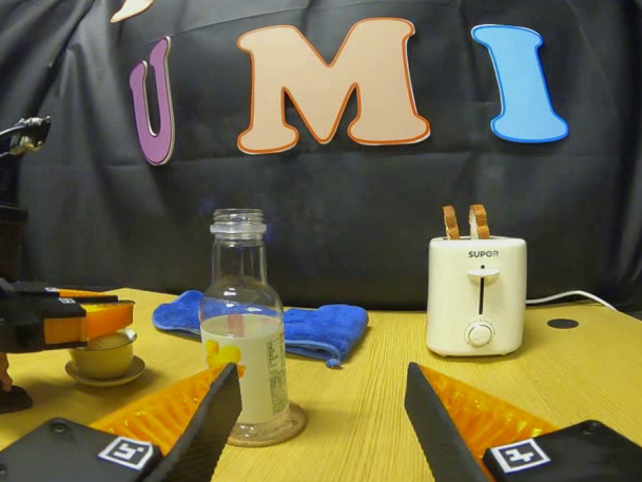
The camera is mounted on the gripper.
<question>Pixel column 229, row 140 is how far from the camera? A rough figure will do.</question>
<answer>about 66 cm</answer>
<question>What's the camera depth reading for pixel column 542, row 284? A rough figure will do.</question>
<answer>about 55 cm</answer>
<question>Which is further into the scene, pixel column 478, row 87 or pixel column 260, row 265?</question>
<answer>pixel column 478, row 87</answer>
